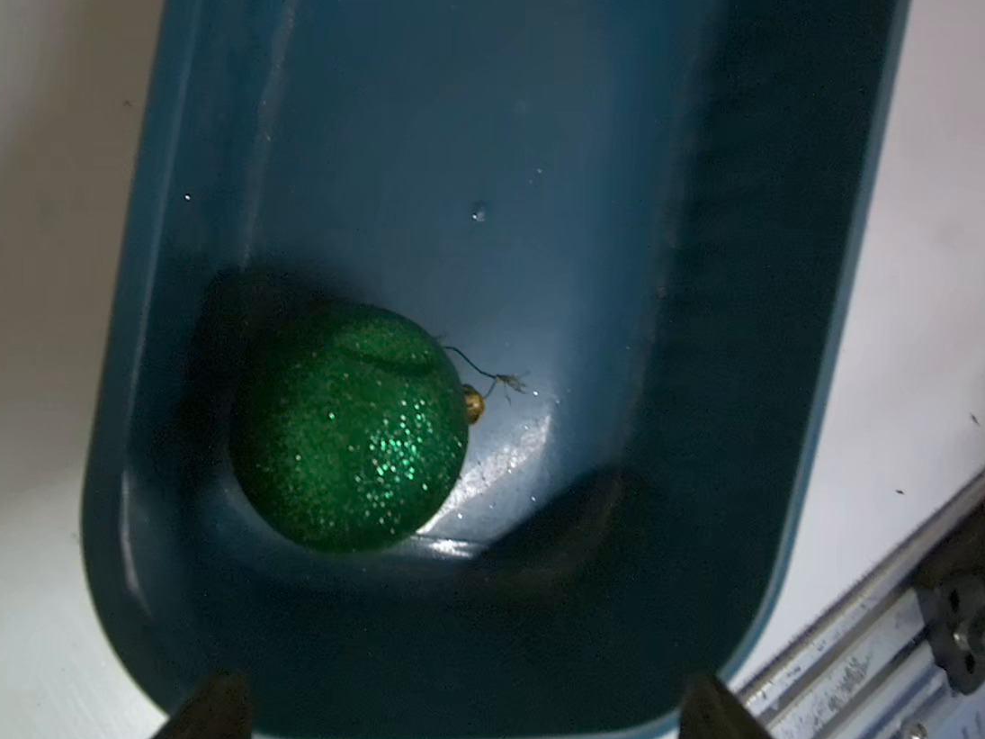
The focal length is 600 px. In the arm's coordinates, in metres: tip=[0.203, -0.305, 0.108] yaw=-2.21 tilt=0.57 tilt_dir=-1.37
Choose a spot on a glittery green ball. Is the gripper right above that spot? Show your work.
Glittery green ball: at (351, 412)
Spot straight below the gripper: (344, 526)
Offset right in the picture ~ -0.008 m
Offset up in the picture ~ 0.039 m
Picture right, in the arm's axes = (cos(yaw), sin(yaw)) = (cos(-2.21), sin(-2.21)) = (-0.597, -0.803)
Picture up, in the arm's axes = (-sin(yaw), cos(yaw)) = (0.803, -0.597)
Move = offset right * picture right + offset up * picture up = -0.008 * (-0.597, -0.803) + 0.039 * (0.803, -0.597) = (0.036, -0.017) m
Target = tip + move = (0.203, -0.305) + (0.036, -0.017) = (0.239, -0.322) m
Length of the move = sqrt(0.036**2 + (-0.017)**2) = 0.040 m
Lined up (within 0.02 m)? 0.040 >= 0.02, so no
